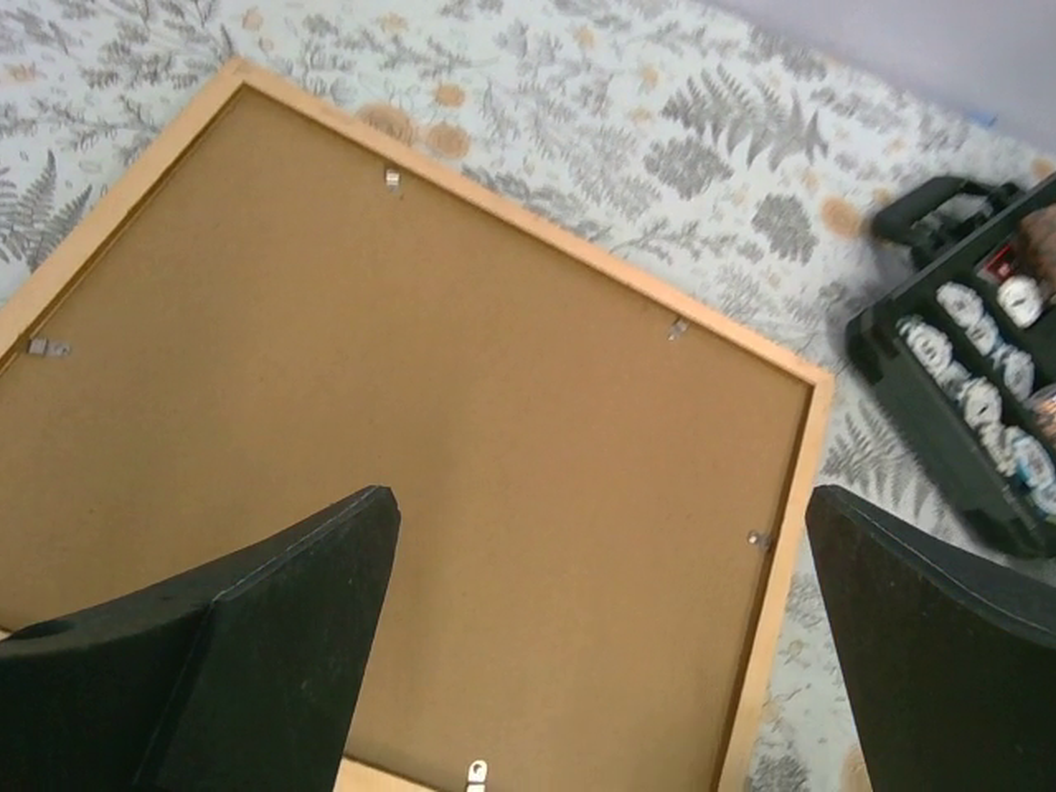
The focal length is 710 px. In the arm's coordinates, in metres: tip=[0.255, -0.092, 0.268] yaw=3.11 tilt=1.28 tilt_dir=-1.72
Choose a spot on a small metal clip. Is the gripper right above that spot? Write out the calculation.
Small metal clip: at (43, 347)
Going straight down, the gripper lands at: (436, 610)
Offset right in the picture: about -0.204 m
Offset up in the picture: about 0.116 m
Picture right, in the arm's axes = (cos(yaw), sin(yaw)) = (cos(3.11), sin(3.11)) = (-1.000, 0.032)
Picture up, in the arm's axes = (-sin(yaw), cos(yaw)) = (-0.032, -1.000)
Move = offset right * picture right + offset up * picture up = -0.204 * (-1.000, 0.032) + 0.116 * (-0.032, -1.000) = (0.200, -0.123) m
Goal = tip + move = (0.255, -0.092) + (0.200, -0.123) = (0.455, -0.215) m
Length of the move = sqrt(0.200^2 + (-0.123)^2) = 0.235 m
Lined up (within 0.02 m)? 0.235 >= 0.02, so no
